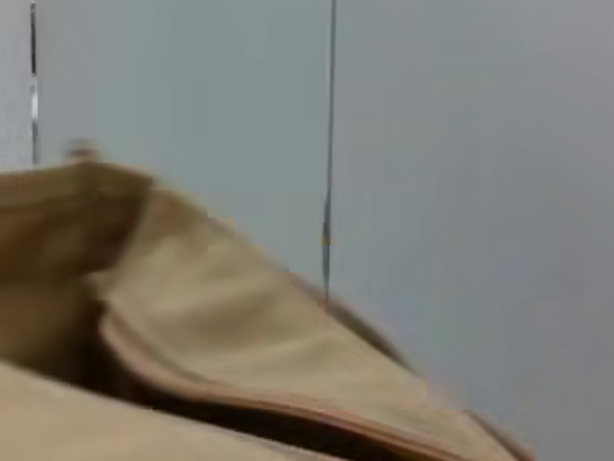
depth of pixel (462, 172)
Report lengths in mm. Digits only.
558
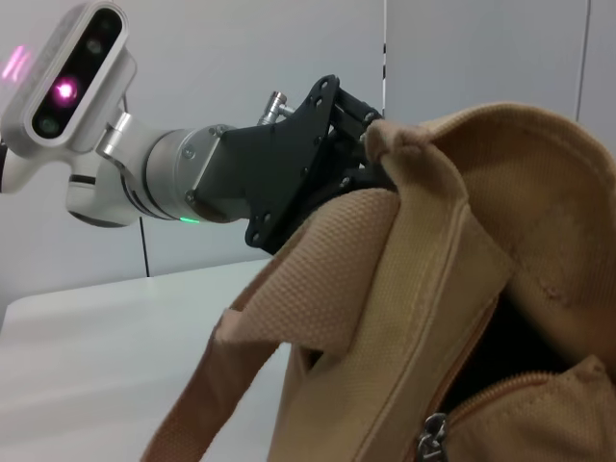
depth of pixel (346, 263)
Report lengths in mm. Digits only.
160
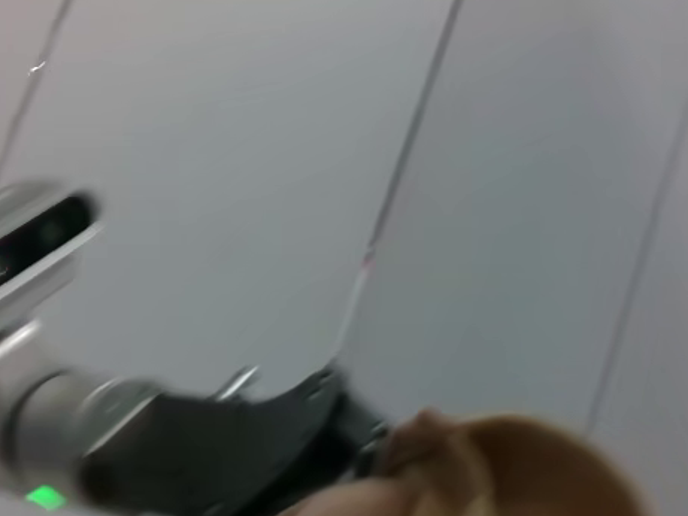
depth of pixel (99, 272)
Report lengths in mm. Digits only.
897
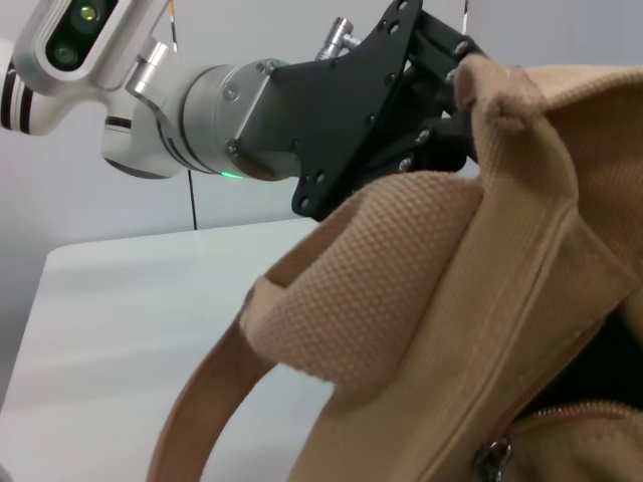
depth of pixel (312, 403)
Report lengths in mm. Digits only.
523
